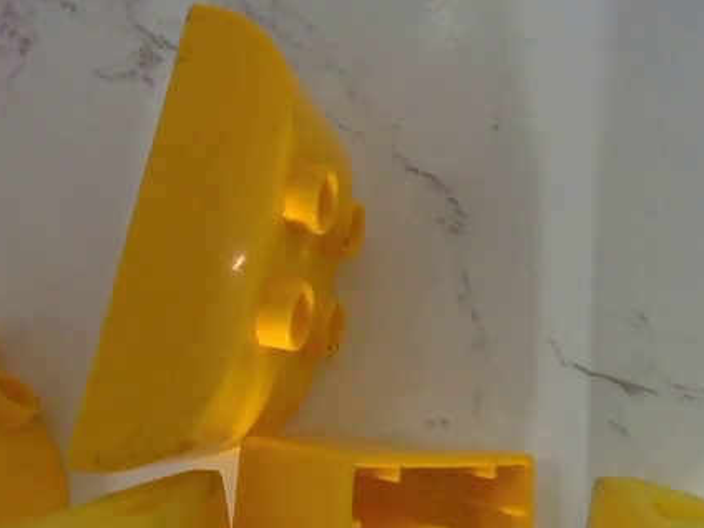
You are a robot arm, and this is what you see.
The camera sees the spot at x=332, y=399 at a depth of 10.8 cm.
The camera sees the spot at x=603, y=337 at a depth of 9.9 cm.
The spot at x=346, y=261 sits 11.1 cm from the camera.
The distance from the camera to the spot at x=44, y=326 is 12.4 cm.
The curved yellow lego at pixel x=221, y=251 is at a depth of 8.3 cm.
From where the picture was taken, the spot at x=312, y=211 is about 8.7 cm away.
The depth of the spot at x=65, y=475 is 11.7 cm.
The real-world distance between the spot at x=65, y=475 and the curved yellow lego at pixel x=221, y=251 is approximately 6.0 cm.
